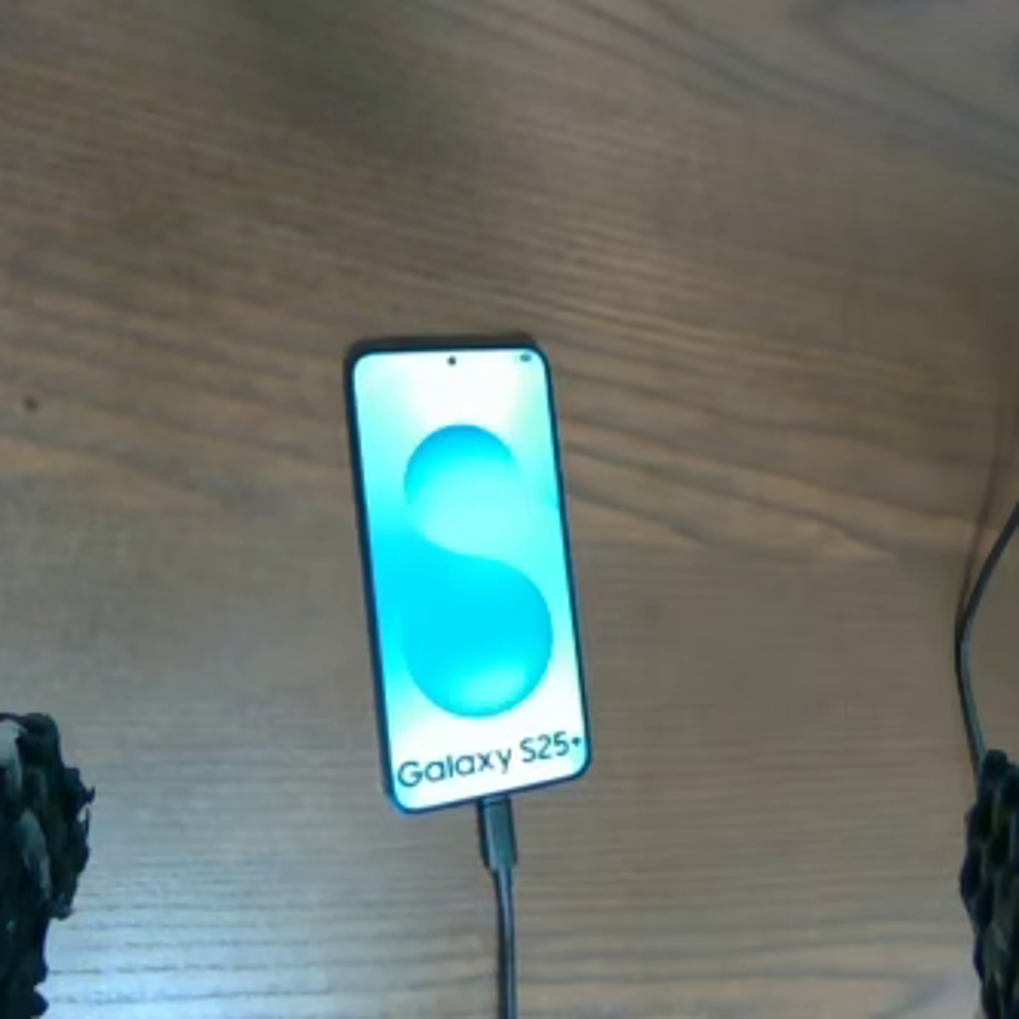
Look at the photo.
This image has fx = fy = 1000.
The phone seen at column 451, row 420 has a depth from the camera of 34.7 cm.
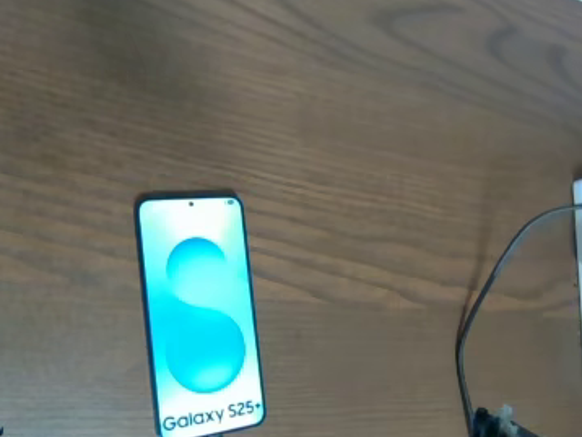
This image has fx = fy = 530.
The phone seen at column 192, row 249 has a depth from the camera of 34.7 cm.
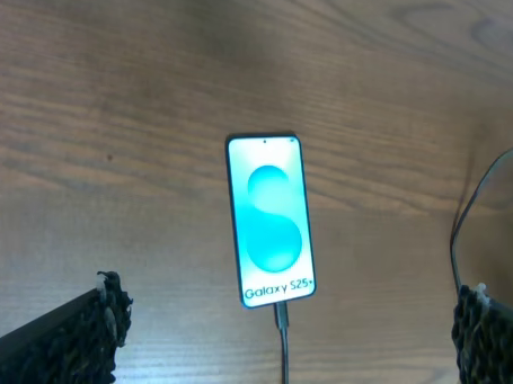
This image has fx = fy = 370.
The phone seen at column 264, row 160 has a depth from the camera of 34.8 cm.
